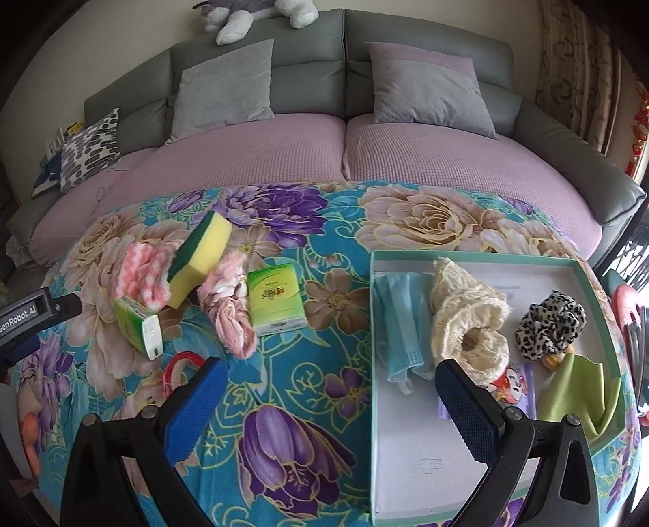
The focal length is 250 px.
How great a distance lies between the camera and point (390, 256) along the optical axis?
0.758ft

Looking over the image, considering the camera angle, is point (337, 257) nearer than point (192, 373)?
No

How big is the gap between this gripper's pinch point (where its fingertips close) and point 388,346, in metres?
0.066

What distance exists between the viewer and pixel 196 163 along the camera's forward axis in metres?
0.477

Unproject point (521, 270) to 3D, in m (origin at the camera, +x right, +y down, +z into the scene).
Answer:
(0.224, -0.019, 0.226)

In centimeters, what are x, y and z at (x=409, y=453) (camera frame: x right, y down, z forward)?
(6.1, 12.5, 15.0)

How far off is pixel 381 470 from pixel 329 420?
0.190ft

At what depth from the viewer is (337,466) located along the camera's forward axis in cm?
14.9

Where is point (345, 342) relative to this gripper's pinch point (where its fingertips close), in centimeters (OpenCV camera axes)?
(1.3, 1.2, 8.3)

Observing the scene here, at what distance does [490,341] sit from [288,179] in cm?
40.5

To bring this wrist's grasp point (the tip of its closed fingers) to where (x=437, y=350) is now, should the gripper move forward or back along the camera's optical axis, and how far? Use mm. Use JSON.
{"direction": "forward", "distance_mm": 25}

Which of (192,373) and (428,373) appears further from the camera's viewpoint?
(192,373)

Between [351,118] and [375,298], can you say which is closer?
[375,298]

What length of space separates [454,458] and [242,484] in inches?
6.49

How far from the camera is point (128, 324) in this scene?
18.4 cm

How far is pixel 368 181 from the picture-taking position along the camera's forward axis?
1.238 feet

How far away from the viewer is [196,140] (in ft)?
1.910

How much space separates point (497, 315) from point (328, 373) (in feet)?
0.474

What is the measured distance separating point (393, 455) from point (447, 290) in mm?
133

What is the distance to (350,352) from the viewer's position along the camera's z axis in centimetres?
20.5

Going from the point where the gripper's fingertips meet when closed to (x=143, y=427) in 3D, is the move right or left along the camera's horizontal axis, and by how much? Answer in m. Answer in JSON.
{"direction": "left", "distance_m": 0.061}

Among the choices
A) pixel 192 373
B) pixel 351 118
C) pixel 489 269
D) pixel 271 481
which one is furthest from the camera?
pixel 351 118

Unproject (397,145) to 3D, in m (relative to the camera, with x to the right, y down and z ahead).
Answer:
(0.150, -0.310, 0.473)

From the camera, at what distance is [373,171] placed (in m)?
0.439

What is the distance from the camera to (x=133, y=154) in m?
0.735

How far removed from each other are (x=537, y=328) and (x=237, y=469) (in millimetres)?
276

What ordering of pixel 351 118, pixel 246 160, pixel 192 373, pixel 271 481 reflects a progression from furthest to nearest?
pixel 351 118 > pixel 246 160 > pixel 192 373 > pixel 271 481
